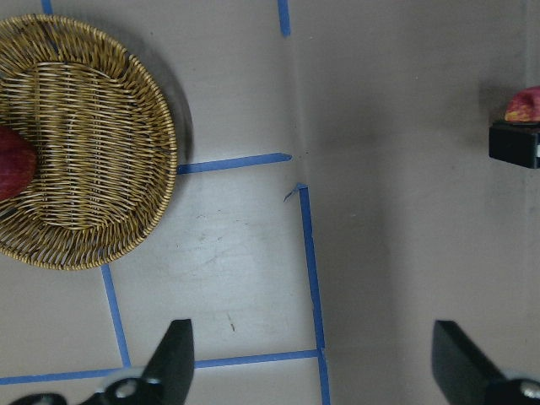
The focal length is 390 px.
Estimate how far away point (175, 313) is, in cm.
46.1
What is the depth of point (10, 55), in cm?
38.8
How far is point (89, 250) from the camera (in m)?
0.426
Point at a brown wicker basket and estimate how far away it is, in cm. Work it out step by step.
Location: (78, 96)
Edges: (88, 25), (88, 267)
Size in pixels = 267 - 25 = 242 px
Actual size ≈ 24.0 cm
Depth = focal length × actual size / size in pixels = 390 × 24.0 / 242 = 38.7 cm
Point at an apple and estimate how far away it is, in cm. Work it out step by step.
Location: (18, 152)
Edges: (18, 134), (18, 194)
Size in pixels = 194 - 134 = 60 px
Actual size ≈ 6.1 cm
Depth = focal length × actual size / size in pixels = 390 × 6.1 / 60 = 39.6 cm
